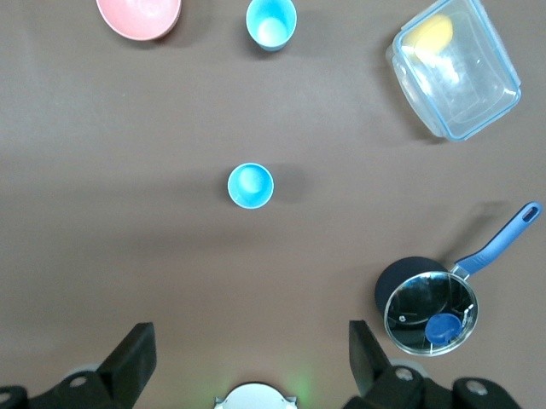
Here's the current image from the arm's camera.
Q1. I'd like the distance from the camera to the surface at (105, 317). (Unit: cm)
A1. about 70.4 centimeters

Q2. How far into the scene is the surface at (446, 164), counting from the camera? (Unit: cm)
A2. about 61.6 centimeters

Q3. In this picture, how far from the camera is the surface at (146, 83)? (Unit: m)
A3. about 0.592 meters

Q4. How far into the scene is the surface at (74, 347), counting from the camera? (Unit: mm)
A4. about 722 millimeters

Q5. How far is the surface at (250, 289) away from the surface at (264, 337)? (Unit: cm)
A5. about 11.9 centimeters

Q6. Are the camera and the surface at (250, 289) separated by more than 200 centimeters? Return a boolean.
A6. false

